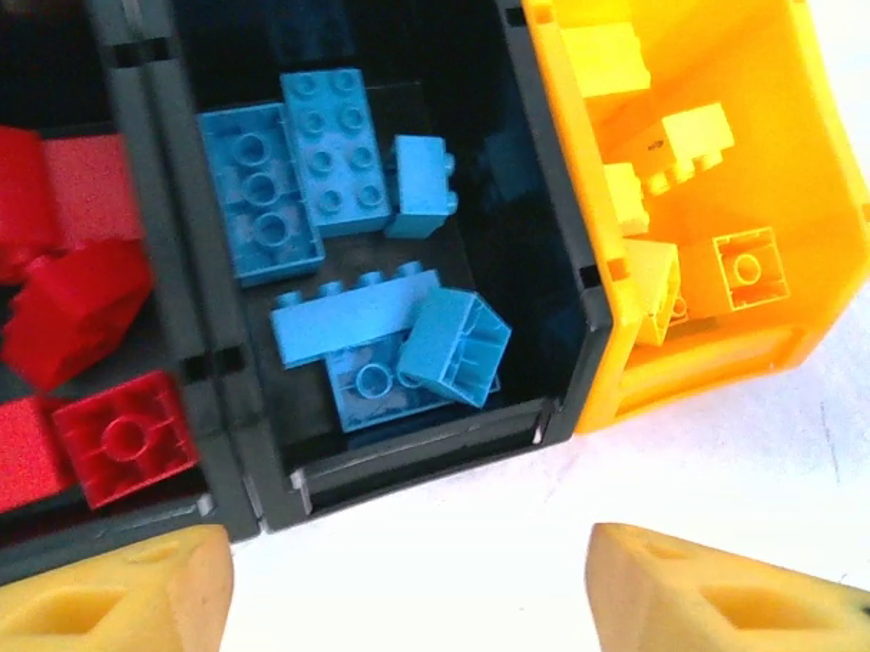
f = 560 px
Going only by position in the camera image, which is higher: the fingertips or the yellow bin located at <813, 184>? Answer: the yellow bin located at <813, 184>
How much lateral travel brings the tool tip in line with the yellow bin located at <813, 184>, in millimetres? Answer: 158 millimetres to the right
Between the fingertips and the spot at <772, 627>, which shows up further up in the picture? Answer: the fingertips
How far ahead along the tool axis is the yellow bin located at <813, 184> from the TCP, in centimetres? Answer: around 15.2 centimetres
